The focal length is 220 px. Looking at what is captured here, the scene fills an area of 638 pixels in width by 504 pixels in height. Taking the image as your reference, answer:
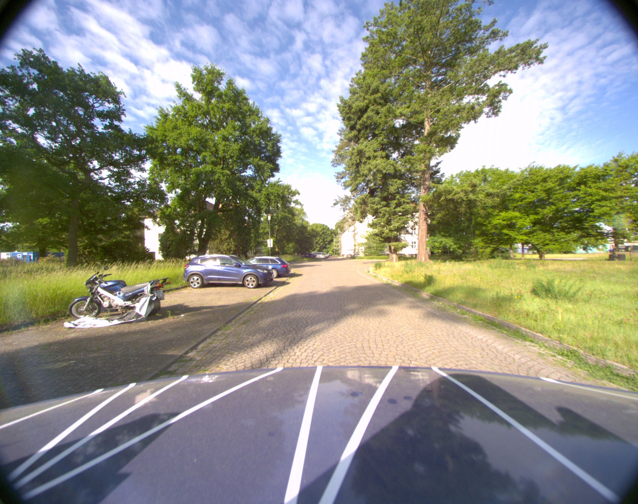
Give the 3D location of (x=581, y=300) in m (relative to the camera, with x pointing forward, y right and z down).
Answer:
(6.05, 7.06, 1.24)

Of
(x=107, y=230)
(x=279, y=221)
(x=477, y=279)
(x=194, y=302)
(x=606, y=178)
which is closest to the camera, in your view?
(x=194, y=302)

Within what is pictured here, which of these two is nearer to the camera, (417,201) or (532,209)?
(417,201)

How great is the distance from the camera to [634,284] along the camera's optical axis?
27.7 ft

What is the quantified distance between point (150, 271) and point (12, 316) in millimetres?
6381

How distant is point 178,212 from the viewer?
34.0 metres

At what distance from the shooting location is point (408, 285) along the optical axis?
1050cm

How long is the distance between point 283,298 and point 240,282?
299 cm

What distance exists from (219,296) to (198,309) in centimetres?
226

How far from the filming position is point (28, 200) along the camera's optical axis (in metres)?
17.0

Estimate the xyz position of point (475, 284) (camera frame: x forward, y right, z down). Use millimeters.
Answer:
(9201, 6396, 1212)

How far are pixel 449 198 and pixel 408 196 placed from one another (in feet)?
20.9

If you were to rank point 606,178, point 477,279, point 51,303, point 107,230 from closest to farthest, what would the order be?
point 51,303, point 477,279, point 606,178, point 107,230

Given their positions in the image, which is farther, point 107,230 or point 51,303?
point 107,230

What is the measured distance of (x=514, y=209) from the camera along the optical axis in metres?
26.2

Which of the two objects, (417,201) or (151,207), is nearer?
(151,207)

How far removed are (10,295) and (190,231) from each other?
2294 cm

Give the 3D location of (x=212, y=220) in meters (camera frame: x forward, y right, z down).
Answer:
(26.93, -12.92, -4.14)

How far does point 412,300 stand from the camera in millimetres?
7958

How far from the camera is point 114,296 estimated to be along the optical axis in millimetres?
5387

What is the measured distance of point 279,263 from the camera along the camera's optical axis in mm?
15243

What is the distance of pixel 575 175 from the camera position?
916 inches

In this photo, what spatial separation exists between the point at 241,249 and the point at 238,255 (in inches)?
380
